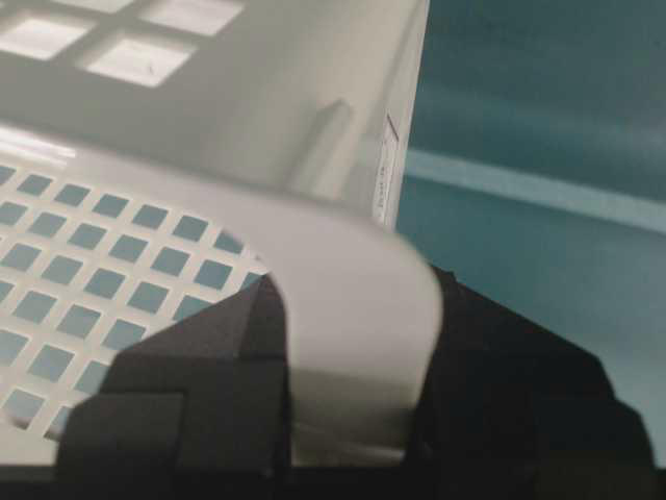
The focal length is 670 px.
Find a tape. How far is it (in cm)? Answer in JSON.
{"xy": [541, 192], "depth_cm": 28.6}
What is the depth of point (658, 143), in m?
0.260
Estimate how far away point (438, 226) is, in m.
0.313
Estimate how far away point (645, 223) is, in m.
0.280
